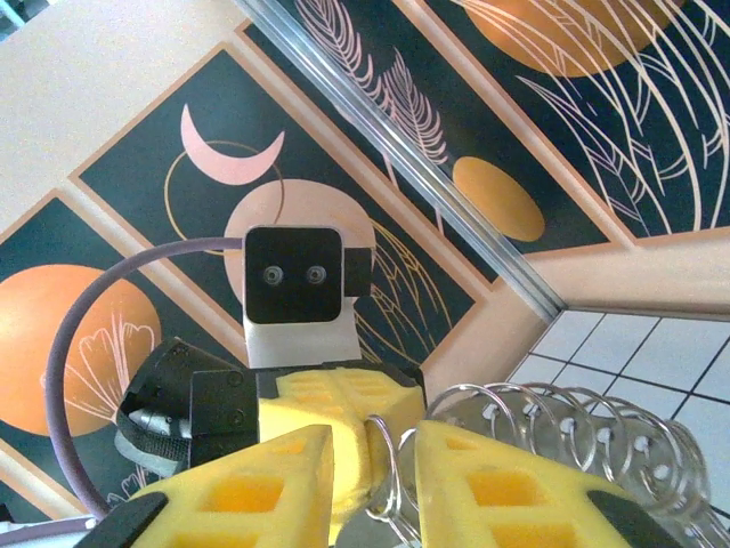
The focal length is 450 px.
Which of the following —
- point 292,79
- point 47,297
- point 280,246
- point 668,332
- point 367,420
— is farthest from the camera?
point 292,79

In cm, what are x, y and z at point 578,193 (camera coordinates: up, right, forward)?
(10.6, 26.6, 55.7)

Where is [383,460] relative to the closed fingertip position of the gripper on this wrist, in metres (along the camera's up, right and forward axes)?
(-0.009, 0.002, 0.014)

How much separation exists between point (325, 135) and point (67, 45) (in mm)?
411

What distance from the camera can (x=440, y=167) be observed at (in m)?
0.763

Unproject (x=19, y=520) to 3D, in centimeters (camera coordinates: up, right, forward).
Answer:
(-35.4, -50.7, 65.8)

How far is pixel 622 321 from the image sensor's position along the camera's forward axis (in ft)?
2.086

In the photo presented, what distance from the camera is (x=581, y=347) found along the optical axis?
2.183 ft

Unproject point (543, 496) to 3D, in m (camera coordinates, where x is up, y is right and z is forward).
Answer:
(-0.031, 0.026, 0.064)

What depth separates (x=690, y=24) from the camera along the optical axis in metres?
0.326

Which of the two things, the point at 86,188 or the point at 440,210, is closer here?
the point at 86,188

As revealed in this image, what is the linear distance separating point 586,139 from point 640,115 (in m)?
0.071

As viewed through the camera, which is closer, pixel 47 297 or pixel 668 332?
pixel 668 332

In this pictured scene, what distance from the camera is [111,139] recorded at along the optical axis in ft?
2.274

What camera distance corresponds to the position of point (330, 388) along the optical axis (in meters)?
0.142

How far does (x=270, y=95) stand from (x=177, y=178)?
0.206 meters

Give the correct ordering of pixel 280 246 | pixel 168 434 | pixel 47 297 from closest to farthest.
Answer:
pixel 280 246, pixel 168 434, pixel 47 297

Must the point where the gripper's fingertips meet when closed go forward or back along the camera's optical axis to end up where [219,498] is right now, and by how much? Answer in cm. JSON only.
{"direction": "back", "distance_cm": 2.5}

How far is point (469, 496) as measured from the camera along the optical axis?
0.063m

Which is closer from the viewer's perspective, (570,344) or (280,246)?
(280,246)

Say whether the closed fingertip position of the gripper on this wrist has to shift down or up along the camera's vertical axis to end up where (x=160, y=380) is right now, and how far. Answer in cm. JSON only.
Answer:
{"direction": "down", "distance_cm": 2.0}

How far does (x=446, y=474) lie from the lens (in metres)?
0.068

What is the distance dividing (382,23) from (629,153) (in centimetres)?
33.9

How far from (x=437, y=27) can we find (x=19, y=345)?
723mm

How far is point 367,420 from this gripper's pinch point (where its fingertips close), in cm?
1.7

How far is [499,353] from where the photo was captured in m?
0.821
